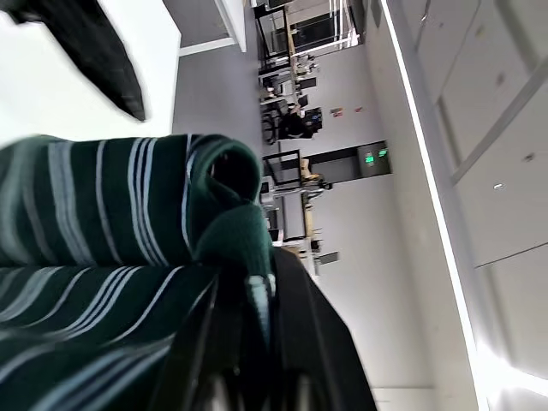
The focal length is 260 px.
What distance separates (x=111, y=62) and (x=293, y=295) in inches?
6.46

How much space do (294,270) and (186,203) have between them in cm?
5.8

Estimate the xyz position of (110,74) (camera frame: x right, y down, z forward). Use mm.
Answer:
(-89, -81, 142)

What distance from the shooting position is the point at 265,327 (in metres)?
0.067

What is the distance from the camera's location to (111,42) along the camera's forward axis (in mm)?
151

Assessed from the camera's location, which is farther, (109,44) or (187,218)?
(109,44)

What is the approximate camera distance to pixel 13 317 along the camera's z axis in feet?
0.401

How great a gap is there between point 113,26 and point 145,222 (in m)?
0.127

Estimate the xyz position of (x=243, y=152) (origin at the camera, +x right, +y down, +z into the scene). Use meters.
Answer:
(-0.012, -0.029, 0.110)

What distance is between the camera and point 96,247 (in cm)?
13.0

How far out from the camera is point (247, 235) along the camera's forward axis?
82 millimetres

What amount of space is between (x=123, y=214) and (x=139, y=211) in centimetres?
1.1

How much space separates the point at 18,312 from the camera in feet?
0.403

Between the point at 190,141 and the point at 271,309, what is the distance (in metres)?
0.083

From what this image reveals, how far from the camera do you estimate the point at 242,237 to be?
0.082 meters

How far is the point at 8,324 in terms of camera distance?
120 millimetres

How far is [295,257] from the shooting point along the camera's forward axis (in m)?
0.080

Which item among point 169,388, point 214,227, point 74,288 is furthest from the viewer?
point 74,288

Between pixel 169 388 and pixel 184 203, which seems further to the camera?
pixel 184 203

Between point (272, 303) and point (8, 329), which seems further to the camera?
point (8, 329)

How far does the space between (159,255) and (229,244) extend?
0.187 feet

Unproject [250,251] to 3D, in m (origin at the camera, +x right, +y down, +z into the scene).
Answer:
(-0.007, 0.009, 0.078)

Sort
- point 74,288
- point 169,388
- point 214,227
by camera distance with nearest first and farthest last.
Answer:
1. point 169,388
2. point 214,227
3. point 74,288
